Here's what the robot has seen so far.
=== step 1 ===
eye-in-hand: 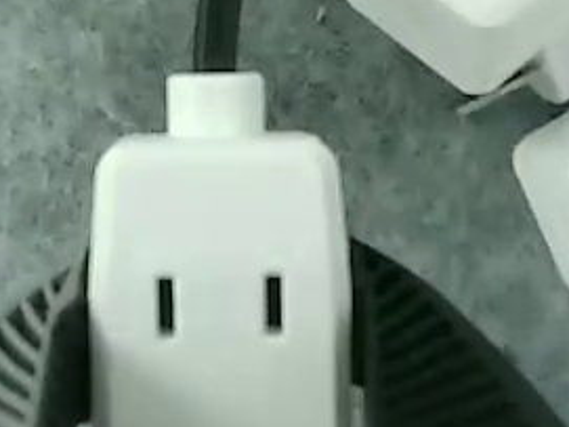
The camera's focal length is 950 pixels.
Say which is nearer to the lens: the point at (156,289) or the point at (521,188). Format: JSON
{"estimate": "point at (156,289)"}
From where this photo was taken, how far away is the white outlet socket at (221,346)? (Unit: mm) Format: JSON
{"estimate_mm": 108}
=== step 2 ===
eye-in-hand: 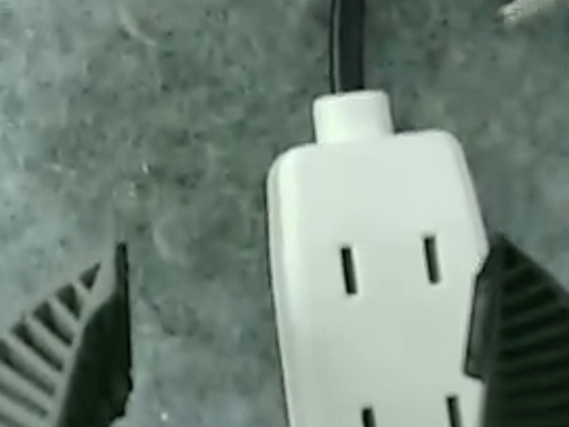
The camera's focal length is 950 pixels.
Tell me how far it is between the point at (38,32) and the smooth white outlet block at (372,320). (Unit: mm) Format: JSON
{"estimate_mm": 54}
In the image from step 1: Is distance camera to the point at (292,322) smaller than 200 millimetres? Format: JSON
{"estimate": true}
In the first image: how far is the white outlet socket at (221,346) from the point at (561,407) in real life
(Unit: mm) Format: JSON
{"estimate_mm": 79}
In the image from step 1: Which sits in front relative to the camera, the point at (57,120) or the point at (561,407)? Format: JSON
{"estimate": "point at (57,120)"}
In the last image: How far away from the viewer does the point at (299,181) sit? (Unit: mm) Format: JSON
{"estimate_mm": 117}
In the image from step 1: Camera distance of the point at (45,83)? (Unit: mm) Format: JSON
{"estimate_mm": 133}
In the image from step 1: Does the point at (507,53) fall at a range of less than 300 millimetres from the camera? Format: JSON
{"estimate": true}
